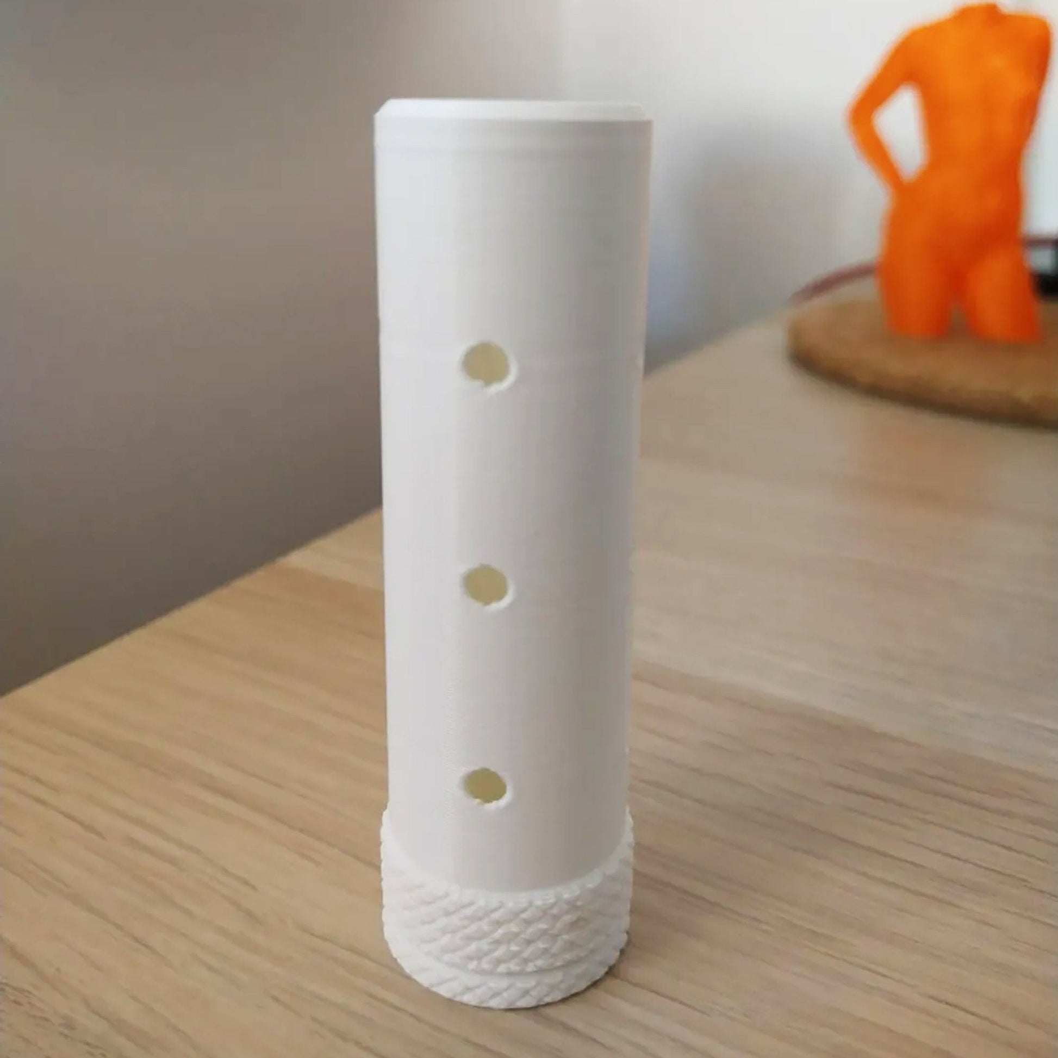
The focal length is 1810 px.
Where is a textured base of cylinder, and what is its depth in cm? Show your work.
Pixel: (505, 931)
Edges: (382, 927), (627, 933)
Size in pixels = sqrt((627 - 382)^2 + (933 - 927)^2) = 245 px
True size: about 3.1 cm
Depth = focal length * true size / size in pixels = 1810 * 3.1 / 245 = 22.9 cm
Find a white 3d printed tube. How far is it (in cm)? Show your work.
Pixel: (508, 537)
Edges: (508, 1001), (514, 106)
Size in pixels = sqrt((514 - 508)^2 + (1001 - 106)^2) = 895 px
True size: about 10.6 cm
Depth = focal length * true size / size in pixels = 1810 * 10.6 / 895 = 21.4 cm
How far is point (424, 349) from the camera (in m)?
0.209
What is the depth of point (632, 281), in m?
0.210
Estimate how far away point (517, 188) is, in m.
0.199
